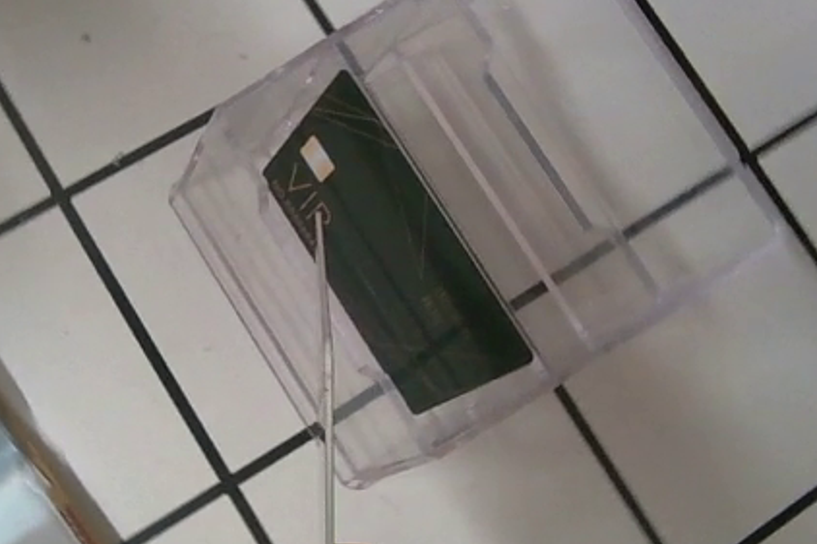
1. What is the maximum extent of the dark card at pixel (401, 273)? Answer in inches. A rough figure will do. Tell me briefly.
Roughly 3in.
